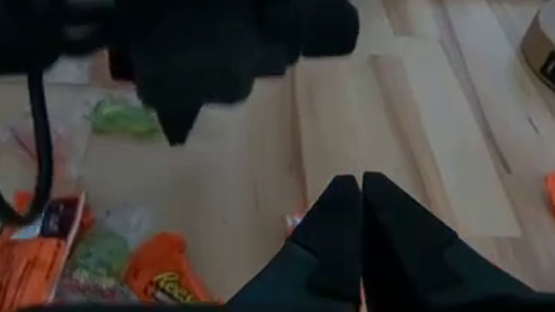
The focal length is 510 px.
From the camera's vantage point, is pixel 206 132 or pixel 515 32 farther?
pixel 515 32

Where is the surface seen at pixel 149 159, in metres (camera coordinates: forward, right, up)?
(0.325, -0.080, -0.001)

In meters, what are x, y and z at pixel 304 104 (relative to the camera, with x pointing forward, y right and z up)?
(0.373, 0.021, 0.038)

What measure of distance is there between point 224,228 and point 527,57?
313mm

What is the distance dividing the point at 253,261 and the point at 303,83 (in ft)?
0.51

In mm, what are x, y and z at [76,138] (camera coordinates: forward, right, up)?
(330, -128, 11)

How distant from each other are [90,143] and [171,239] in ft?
0.31

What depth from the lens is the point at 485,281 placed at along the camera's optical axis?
0.205 feet

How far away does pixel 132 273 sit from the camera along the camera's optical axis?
0.868 ft

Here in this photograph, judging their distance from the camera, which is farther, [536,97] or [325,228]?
[536,97]

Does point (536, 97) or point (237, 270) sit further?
point (536, 97)

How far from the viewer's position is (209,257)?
0.933 ft

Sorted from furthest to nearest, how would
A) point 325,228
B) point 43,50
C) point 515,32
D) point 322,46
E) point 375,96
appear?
point 515,32, point 375,96, point 322,46, point 43,50, point 325,228

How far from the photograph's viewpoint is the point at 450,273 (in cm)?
6.5

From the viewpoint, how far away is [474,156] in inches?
14.03

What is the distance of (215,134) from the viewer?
0.34 m

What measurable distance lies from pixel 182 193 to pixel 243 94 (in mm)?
119

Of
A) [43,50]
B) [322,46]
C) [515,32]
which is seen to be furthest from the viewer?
[515,32]

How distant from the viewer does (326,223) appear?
0.267 feet

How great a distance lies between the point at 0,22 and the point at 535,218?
31.8cm

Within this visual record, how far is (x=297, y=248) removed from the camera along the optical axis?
0.243 ft

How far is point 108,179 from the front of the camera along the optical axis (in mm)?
312

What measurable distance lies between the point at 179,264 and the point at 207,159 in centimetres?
8.4
